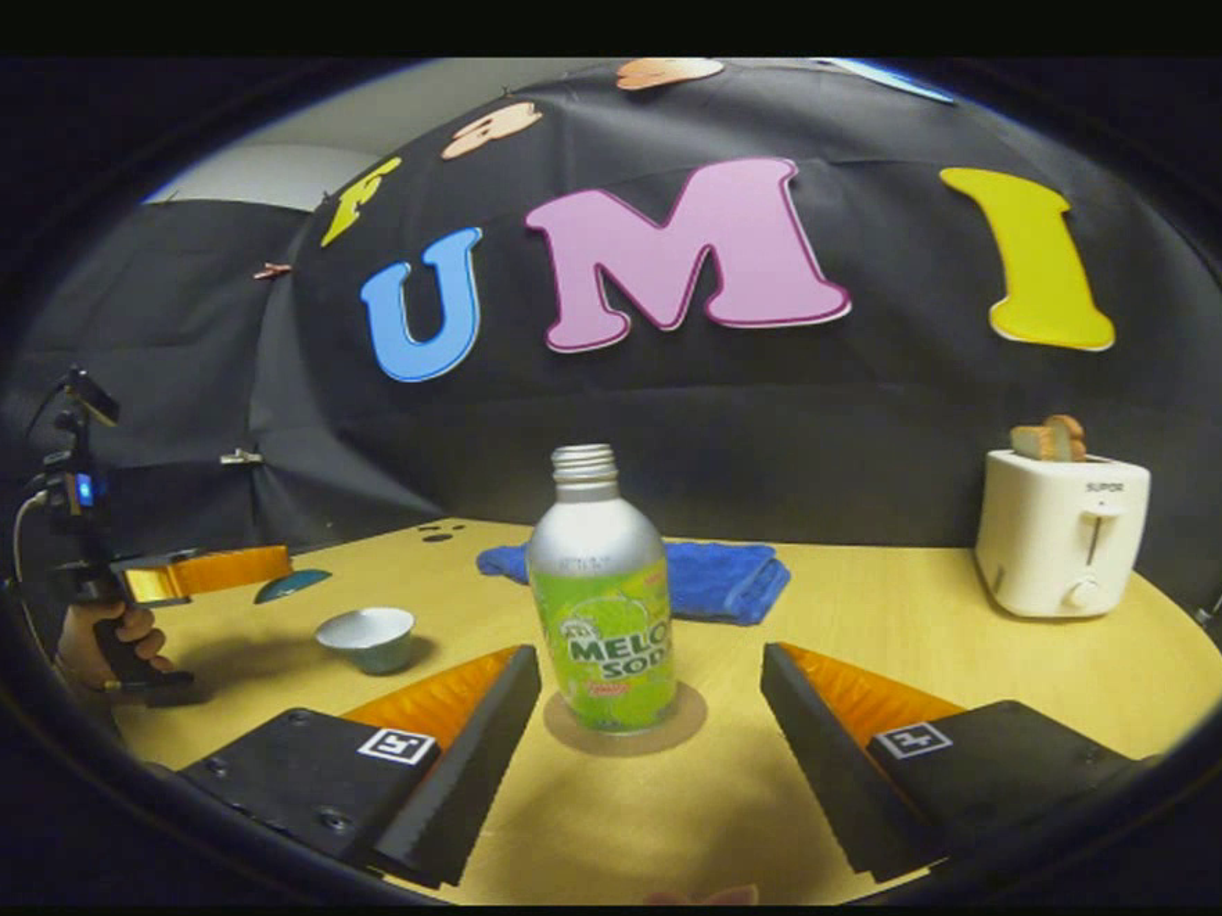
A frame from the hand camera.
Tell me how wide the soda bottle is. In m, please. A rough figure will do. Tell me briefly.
The real width of the soda bottle is roughly 0.06 m.
